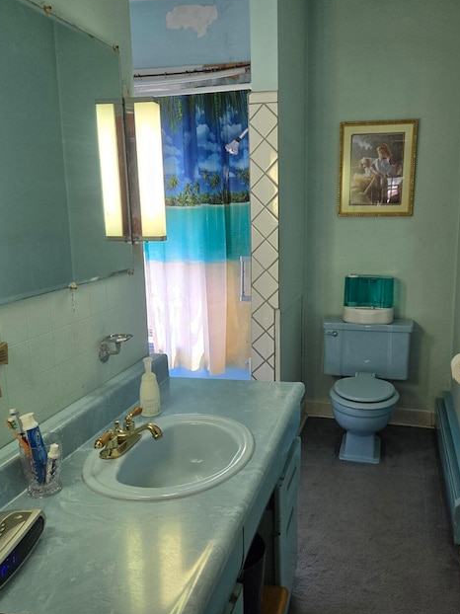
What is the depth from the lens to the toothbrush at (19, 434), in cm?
111.8
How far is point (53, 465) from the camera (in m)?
1.146
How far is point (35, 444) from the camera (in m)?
1.127
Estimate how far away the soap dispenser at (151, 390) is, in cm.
152.9
